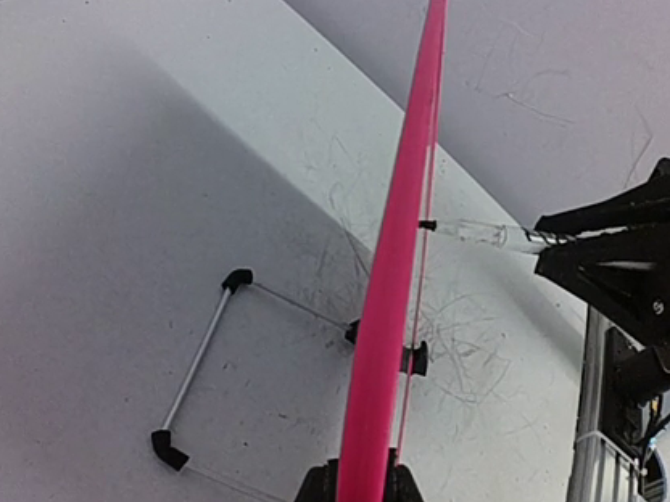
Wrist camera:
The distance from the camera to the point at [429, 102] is 12.7 cm.
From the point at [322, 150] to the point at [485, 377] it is 27.7 cm.
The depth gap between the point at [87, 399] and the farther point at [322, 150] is 27.1 cm.
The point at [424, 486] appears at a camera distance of 38.2 cm.
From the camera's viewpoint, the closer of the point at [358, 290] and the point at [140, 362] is the point at [140, 362].
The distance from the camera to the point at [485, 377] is 49.7 cm.
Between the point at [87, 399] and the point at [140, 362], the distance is 4.3 cm.
